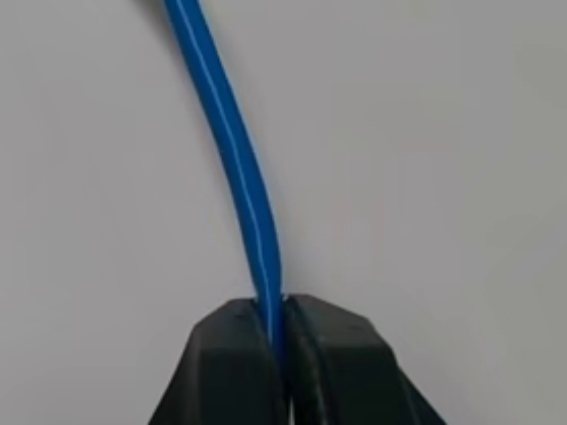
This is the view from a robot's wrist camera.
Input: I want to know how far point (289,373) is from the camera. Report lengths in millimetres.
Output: 83
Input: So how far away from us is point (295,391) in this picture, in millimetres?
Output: 79
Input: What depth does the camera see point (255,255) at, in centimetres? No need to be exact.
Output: 10
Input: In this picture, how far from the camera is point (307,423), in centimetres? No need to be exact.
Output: 7
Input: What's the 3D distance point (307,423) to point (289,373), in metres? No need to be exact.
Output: 0.01
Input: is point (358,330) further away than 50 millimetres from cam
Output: yes
